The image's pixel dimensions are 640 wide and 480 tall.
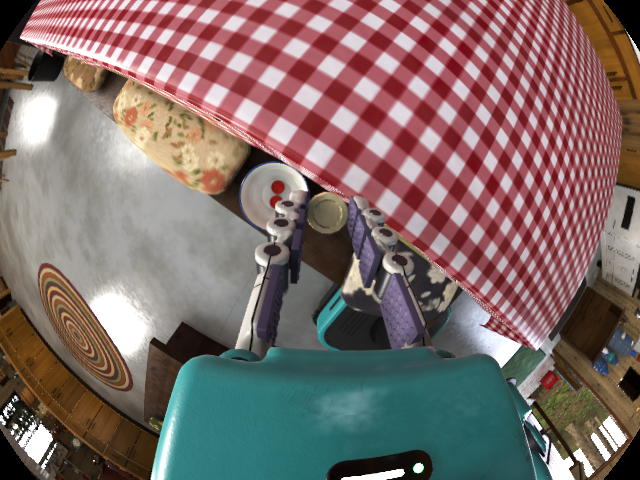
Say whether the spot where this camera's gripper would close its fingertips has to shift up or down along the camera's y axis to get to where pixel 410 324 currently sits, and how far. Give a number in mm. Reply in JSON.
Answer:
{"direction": "down", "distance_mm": 44}

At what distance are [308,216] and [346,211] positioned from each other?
28 millimetres

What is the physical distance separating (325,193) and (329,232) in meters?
0.03

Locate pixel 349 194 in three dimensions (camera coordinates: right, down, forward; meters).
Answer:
(0.027, -0.042, 0.204)

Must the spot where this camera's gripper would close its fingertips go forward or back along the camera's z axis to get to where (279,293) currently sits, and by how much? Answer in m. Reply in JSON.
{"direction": "back", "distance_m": 0.063}

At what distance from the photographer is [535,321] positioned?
0.29 meters

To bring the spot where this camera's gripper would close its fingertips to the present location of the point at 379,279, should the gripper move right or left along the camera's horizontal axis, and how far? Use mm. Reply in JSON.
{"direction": "right", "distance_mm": 22}

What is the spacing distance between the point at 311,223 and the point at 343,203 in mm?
28

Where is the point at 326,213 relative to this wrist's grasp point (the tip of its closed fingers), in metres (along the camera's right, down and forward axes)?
(-0.001, -0.006, 0.015)

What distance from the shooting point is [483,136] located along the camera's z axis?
186mm

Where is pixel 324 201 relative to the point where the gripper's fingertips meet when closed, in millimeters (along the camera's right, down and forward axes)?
(-3, -14, 12)

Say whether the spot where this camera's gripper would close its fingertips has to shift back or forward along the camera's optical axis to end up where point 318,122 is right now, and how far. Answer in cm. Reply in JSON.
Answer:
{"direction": "forward", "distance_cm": 3.2}

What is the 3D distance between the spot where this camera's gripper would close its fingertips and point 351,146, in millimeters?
83

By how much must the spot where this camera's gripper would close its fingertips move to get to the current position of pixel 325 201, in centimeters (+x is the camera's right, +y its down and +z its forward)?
(-0.2, -1.4, 1.2)

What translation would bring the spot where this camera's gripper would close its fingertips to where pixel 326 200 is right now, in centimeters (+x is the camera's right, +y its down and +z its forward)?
(-0.1, -1.5, 1.2)

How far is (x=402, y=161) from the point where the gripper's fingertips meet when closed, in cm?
10.4

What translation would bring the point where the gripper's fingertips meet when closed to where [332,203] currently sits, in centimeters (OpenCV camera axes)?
(0.3, -1.3, 1.3)

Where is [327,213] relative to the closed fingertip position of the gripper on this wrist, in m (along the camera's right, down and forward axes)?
(-0.001, -0.006, 0.015)

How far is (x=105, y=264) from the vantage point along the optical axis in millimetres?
993

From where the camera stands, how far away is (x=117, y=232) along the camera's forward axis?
36.98 inches
